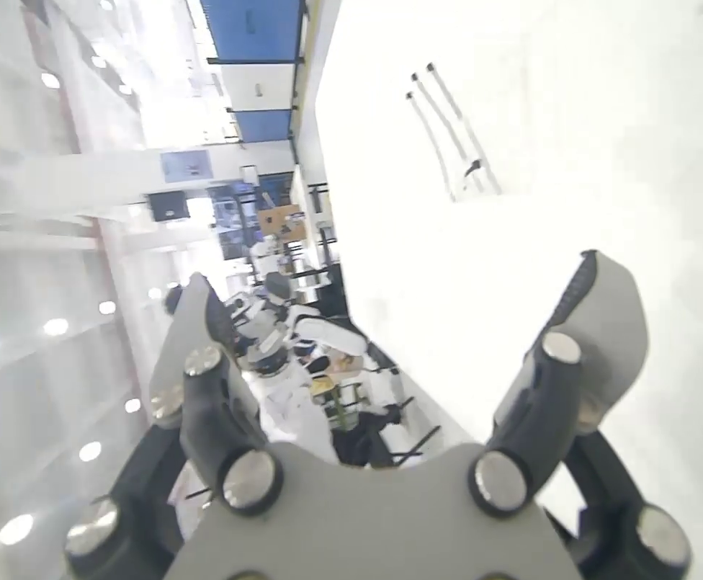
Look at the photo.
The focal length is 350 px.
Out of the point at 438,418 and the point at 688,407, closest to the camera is the point at 688,407.
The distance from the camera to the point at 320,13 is 2.40 metres.
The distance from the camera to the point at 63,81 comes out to 4.73 metres.
